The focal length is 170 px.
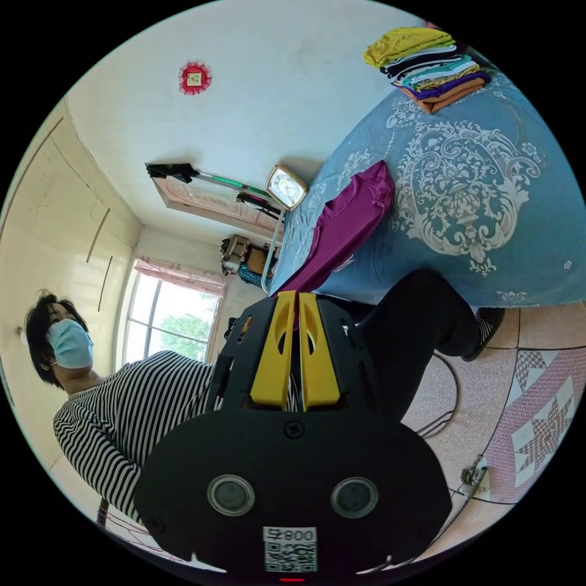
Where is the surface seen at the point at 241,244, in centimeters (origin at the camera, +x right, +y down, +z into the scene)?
(-131.5, -131.5, 396.7)

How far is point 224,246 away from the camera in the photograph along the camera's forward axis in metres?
3.985

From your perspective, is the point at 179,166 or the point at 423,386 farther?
the point at 179,166

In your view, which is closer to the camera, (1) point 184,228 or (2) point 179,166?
(2) point 179,166

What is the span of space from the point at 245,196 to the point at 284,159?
935mm

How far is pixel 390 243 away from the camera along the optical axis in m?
0.553

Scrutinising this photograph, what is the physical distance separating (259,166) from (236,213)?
155.6cm

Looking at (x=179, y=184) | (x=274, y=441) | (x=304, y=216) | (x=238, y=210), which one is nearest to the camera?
(x=274, y=441)

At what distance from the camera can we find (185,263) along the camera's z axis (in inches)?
179.12

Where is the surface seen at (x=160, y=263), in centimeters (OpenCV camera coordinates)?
(-410.2, -105.7, 421.3)

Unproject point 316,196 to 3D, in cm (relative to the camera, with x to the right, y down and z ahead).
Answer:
(21.2, -100.8, 152.1)

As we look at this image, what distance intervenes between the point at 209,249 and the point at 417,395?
564.9 cm

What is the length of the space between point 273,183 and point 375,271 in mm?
2074

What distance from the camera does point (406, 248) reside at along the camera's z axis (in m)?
0.480

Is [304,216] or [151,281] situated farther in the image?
[151,281]

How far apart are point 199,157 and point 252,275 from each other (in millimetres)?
3012

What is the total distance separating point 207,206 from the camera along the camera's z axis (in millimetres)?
3071

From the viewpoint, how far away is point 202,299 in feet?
16.176

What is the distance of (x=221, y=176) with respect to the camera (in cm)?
206.7

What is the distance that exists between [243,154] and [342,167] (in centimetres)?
136.0

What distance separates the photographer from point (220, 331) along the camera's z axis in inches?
196.61

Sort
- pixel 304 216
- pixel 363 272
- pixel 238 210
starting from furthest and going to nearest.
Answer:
pixel 238 210, pixel 304 216, pixel 363 272

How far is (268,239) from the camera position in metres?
3.864
